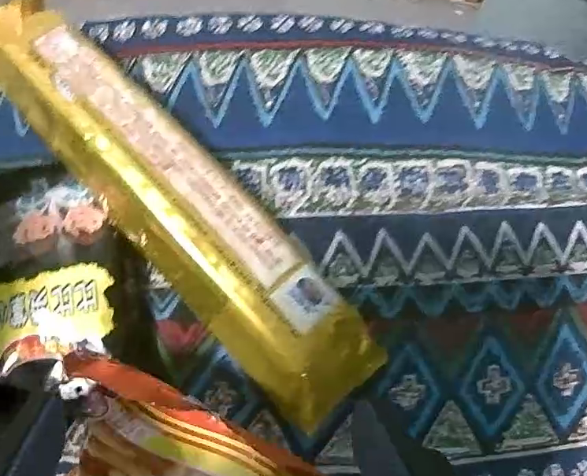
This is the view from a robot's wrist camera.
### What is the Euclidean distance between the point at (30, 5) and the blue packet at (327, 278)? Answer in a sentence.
I can't answer that: there isn't a blue packet in the photo.

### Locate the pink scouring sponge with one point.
I don't see any pink scouring sponge in this image.

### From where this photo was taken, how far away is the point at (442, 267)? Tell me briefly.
About 19.6 cm from the camera.

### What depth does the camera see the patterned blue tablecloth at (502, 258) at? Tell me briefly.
Estimated at 19.4 cm.

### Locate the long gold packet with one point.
(165, 179)

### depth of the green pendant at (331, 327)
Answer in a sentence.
I'd need a view that shows the green pendant, and this one doesn't.

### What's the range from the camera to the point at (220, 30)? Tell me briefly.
Looks like 20.9 cm.

